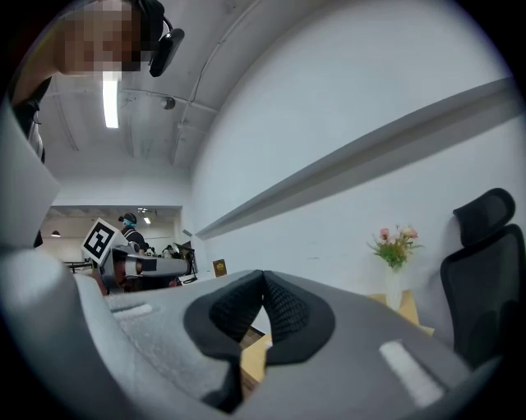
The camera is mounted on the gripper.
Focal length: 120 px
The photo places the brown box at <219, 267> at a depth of 164.5 centimetres.
